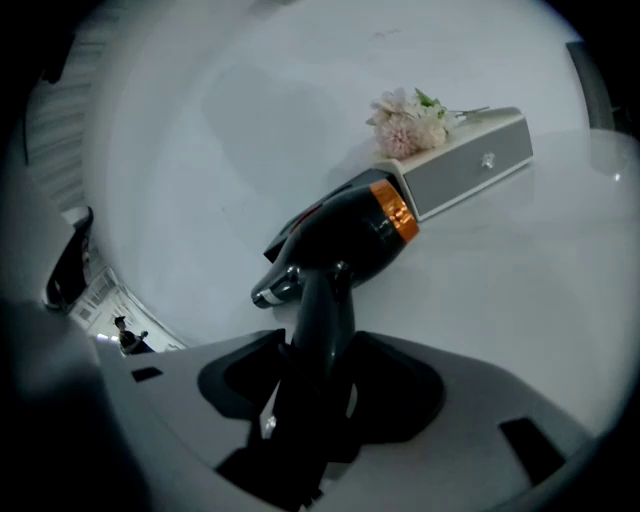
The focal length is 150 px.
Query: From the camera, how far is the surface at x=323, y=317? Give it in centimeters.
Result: 9.8
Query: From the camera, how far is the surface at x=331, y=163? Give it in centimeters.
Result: 29.3
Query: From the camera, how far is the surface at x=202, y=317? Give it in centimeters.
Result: 57.0
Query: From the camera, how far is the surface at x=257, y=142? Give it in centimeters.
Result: 28.0
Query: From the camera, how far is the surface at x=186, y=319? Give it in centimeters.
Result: 60.7
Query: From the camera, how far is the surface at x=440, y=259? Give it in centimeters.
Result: 13.7
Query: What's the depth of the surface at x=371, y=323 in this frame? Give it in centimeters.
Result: 16.3
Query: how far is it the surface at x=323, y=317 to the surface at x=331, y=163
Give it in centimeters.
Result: 30.8
